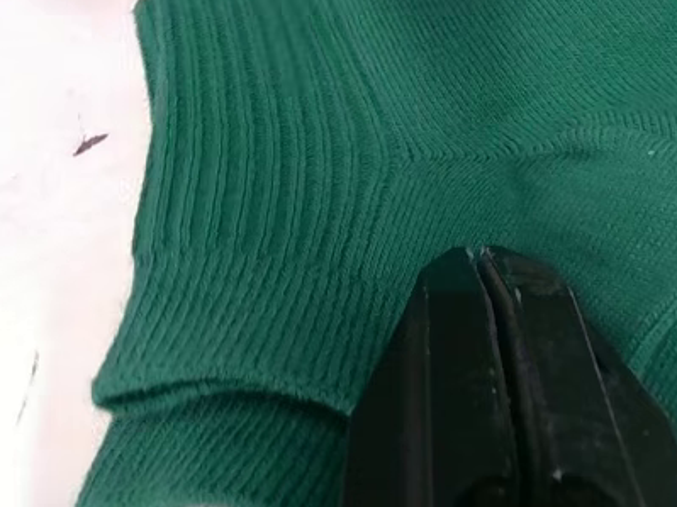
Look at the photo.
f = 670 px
In this image, the depth of the green fabric @ (x=467, y=121) is roughly 4.1 inches.
Depth comparison of the spot at pixel (x=462, y=341) and the spot at pixel (x=382, y=161): the farther is the spot at pixel (x=382, y=161).
In the real scene, the green fabric @ (x=467, y=121) and the spot at pixel (x=382, y=161) are separated by 0.6 inches, point to point.
The spot at pixel (x=416, y=107) is at a depth of 4.2 inches.
The distance separating the spot at pixel (x=442, y=384) and the spot at pixel (x=229, y=121) is roughly 2.4 inches.
Along the camera's viewing axis, the spot at pixel (x=229, y=121) is 4.2 inches out.
The range from the camera to the spot at pixel (x=442, y=384) is 2.5 inches.
